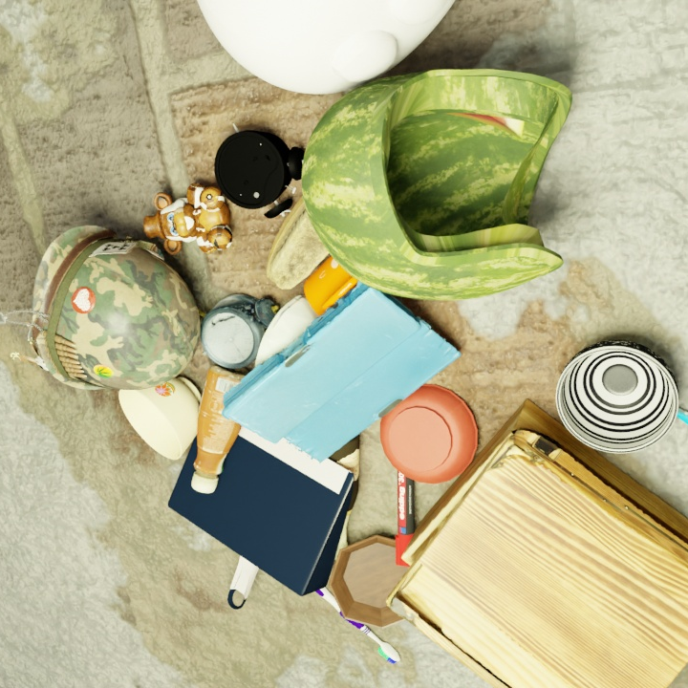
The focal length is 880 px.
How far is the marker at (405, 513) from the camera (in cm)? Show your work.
Edges: (407, 477), (404, 566)
True span across the view ≈ 11.1 cm
Apparent span = √((407 − 404)² + (566 − 477)²) = 89 px
Distance = focal length × true span ÷ apparent span = 880 × 11.1 ÷ 89 = 109.8 cm
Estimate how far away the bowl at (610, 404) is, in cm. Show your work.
Edges: (555, 397), (679, 397)
True span across the view ≈ 13.1 cm
Apparent span = 679 − 555 = 124 px
Distance = focal length × true span ÷ apparent span = 880 × 13.1 ÷ 124 = 93.0 cm
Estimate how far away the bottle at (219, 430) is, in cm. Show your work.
Edges: (224, 369), (211, 493)
True span across the view ≈ 16.1 cm
Apparent span = √((224 − 211)² + (493 − 369)²) = 125 px
Distance = focal length × true span ÷ apparent span = 880 × 16.1 ÷ 125 = 113.3 cm
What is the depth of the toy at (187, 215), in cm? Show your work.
Edges: (143, 219), (230, 219)
True span across the view ≈ 10.5 cm
Apparent span = 230 − 143 = 87 px
Distance = focal length × true span ÷ apparent span = 880 × 10.5 ÷ 87 = 106.2 cm
